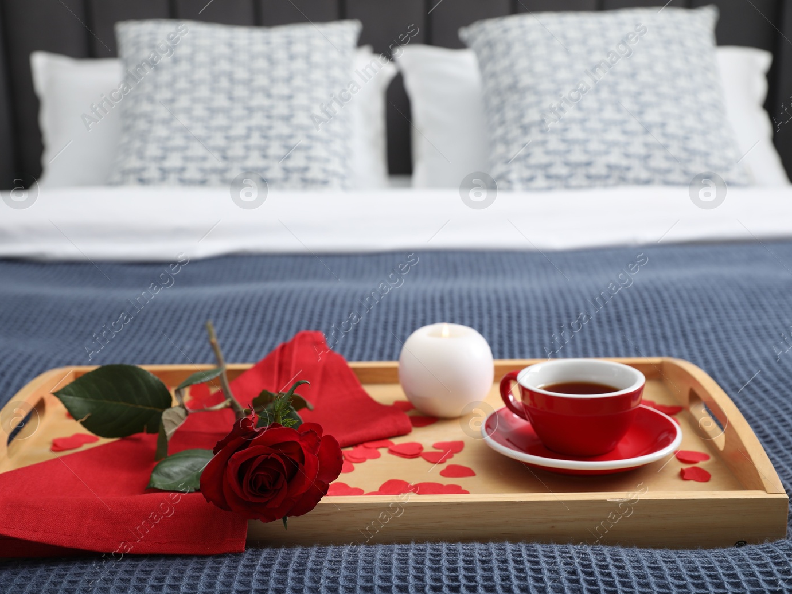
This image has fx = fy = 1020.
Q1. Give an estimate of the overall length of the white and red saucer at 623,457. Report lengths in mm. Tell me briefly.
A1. Around 139 mm, longest side.

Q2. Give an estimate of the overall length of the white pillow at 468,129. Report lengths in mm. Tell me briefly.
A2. Around 680 mm, longest side.

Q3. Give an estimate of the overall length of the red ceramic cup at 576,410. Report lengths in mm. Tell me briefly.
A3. Around 94 mm, longest side.

